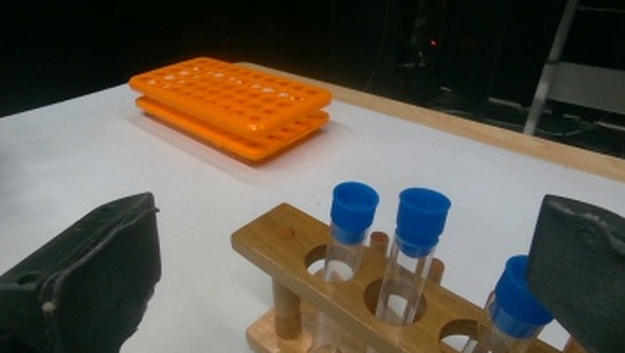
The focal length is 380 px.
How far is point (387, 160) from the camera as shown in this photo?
395 millimetres

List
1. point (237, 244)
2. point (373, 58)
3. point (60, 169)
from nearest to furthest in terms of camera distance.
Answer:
point (237, 244) < point (60, 169) < point (373, 58)

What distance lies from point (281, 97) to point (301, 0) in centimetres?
141.0

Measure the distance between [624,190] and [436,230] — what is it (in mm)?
330

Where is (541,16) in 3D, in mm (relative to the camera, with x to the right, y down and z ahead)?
(1053, -735, 1791)

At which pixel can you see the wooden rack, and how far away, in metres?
[388, 329], 0.128 metres

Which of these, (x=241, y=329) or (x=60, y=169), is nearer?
(x=241, y=329)

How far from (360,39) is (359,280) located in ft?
5.181

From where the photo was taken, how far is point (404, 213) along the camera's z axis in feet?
0.398

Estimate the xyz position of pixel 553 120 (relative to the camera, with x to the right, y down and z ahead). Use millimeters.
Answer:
(1189, -276, 1907)

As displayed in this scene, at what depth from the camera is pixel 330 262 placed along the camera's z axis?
146 millimetres

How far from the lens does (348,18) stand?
1.580 meters

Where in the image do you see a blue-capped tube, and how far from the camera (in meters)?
(344, 260), 0.142 meters

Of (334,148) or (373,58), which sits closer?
(334,148)

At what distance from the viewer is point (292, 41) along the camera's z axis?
1.780 m

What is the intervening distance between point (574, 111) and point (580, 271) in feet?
7.307

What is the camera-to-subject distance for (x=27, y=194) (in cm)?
34.8

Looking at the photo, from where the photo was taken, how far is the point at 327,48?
170.0 cm

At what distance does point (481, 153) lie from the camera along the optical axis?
0.408 metres
